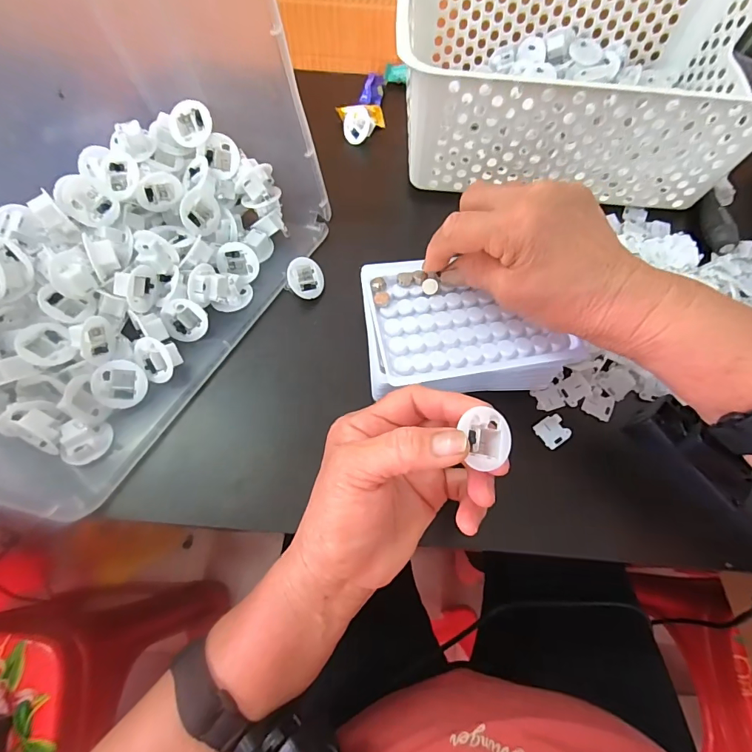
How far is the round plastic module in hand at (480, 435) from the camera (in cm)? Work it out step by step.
Edge pixels: (484, 405), (484, 472)
Actual size ≈ 3.6 cm
Apparent size = 472 − 405 = 67 px
Focal length ≈ 420 px
Distance = focal length × actual size ÷ apparent size = 420 × 3.6 ÷ 67 = 22.6 cm
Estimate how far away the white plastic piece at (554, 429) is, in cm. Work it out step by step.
Edge pixels: (542, 418), (562, 445)
Actual size ≈ 2.4 cm
Apparent size = √((562 − 542)² + (445 − 418)²) = 34 px
Distance = focal length × actual size ÷ apparent size = 420 × 2.4 ÷ 34 = 29.6 cm
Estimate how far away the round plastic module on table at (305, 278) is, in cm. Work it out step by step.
Edge pixels: (305, 257), (305, 300)
Actual size ≈ 3.5 cm
Apparent size = 300 − 257 = 43 px
Distance = focal length × actual size ÷ apparent size = 420 × 3.5 ÷ 43 = 34.2 cm
